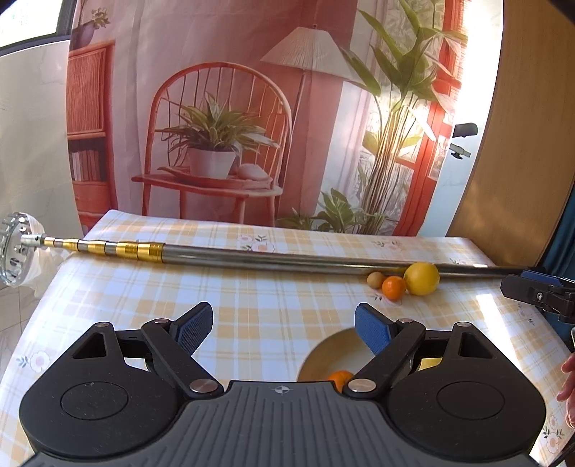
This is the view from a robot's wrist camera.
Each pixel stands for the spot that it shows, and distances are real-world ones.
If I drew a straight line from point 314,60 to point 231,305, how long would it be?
approx. 622 millimetres
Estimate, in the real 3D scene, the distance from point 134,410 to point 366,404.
approx. 52 millimetres
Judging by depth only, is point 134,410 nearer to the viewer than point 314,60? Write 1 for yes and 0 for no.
1
